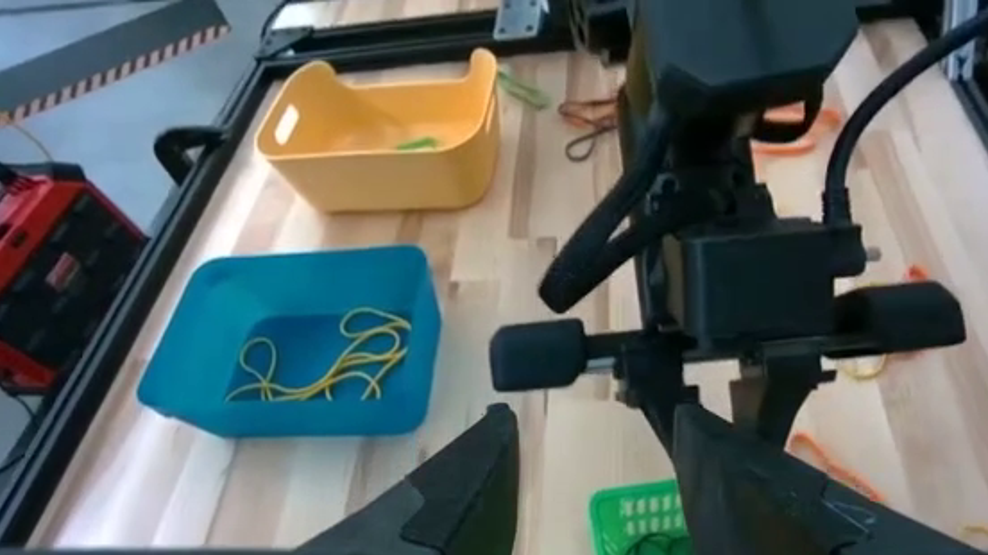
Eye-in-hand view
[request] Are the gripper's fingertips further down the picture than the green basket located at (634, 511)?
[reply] No
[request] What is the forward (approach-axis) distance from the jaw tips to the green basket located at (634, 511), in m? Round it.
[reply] Approx. 0.17 m
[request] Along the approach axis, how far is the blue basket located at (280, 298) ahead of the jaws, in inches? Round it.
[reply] Approx. 14 in
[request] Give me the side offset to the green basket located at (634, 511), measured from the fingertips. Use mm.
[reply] Right 39 mm
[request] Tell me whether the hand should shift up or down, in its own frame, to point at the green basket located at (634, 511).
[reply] Down
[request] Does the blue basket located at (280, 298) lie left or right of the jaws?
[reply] Left
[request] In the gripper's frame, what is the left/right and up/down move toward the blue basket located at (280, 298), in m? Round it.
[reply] Left 0.23 m, down 0.08 m
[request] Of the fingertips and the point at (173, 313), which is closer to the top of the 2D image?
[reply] The point at (173, 313)
